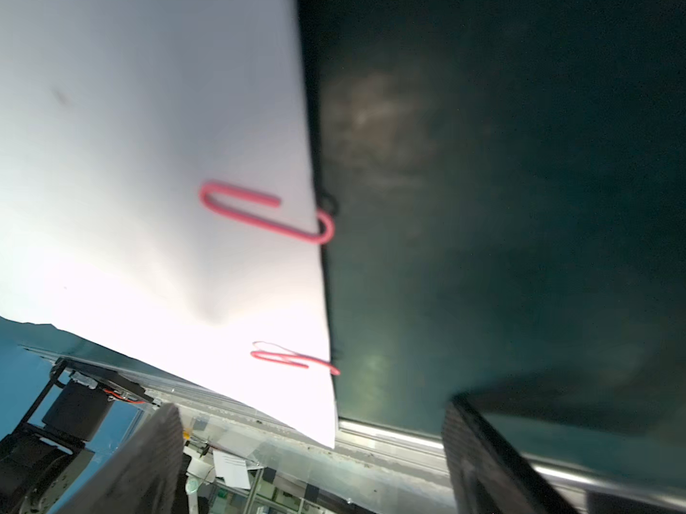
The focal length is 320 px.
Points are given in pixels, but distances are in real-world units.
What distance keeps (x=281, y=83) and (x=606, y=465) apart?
0.13 meters

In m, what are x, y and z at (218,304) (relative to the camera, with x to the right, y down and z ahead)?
(-0.038, 0.013, 0.095)

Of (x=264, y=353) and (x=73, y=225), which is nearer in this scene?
(x=73, y=225)

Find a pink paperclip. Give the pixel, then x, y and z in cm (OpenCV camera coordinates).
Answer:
[263, 212], at (-1.5, -0.8, 5.7)

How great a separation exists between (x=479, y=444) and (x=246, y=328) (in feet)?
0.23

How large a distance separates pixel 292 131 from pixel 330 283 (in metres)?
0.03

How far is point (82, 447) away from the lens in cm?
37.8

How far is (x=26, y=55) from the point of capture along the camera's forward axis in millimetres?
42

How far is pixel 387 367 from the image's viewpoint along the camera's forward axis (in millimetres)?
96

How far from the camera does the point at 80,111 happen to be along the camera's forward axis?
0.05m

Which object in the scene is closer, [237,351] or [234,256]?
[234,256]

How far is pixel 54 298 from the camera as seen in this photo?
15.4cm

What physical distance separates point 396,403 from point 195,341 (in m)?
0.08

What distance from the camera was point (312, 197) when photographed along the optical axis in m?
0.05

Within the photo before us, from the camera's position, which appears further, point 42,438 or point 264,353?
point 42,438

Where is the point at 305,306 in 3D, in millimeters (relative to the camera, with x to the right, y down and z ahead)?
(-10, 11, 80)

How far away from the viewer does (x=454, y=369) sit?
0.08m

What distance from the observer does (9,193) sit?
0.241 ft
